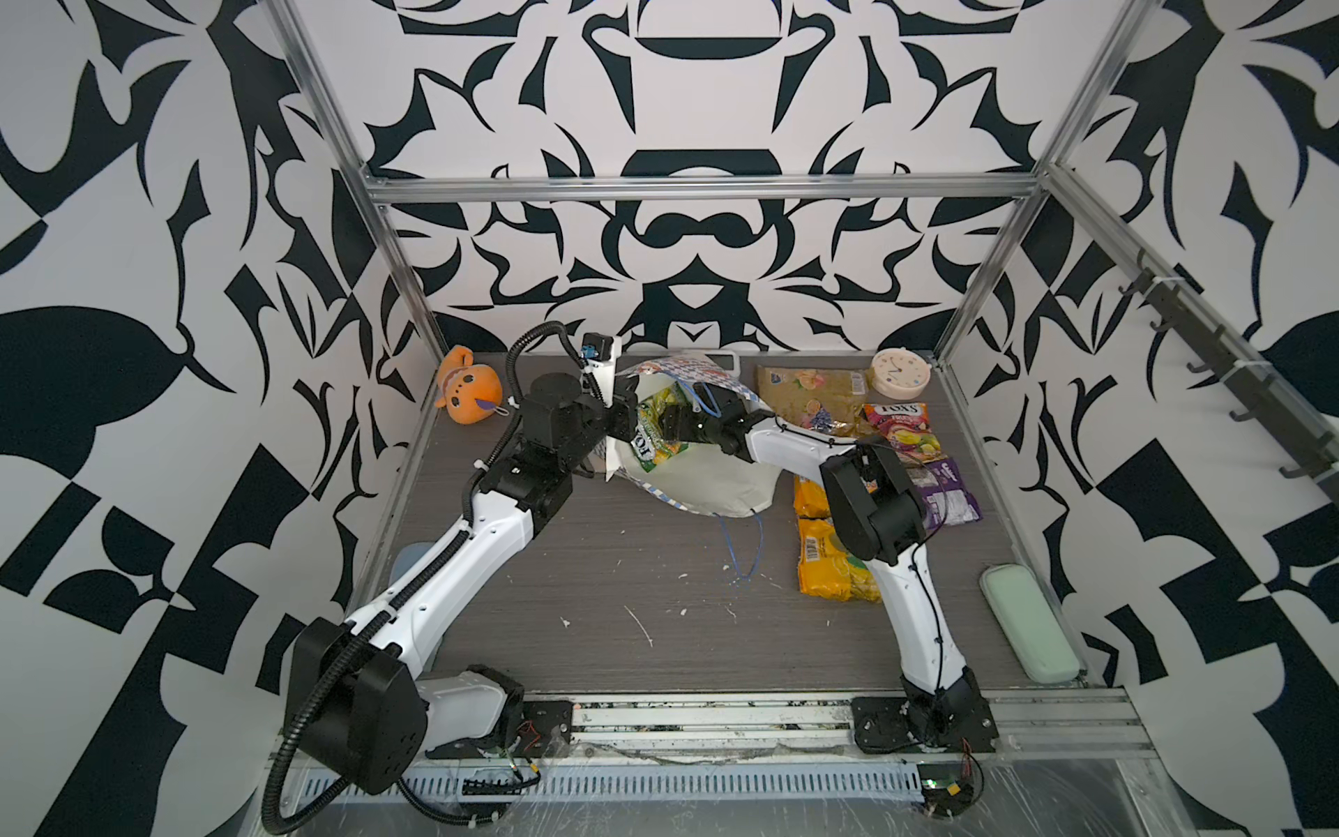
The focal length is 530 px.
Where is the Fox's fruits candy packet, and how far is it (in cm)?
(906, 425), 107.1 cm
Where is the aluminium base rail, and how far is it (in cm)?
(1048, 726), 77.6 cm
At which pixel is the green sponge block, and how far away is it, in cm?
(1042, 645), 79.3 cm
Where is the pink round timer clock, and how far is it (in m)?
(903, 374), 1.169 m
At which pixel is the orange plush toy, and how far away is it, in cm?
(471, 386), 105.8 cm
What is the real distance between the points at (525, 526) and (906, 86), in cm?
87.4
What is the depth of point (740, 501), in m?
0.901
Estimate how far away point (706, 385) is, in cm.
77.9
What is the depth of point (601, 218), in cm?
101.8
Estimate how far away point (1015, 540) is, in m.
0.987
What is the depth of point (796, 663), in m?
0.812
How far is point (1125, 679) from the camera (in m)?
0.780
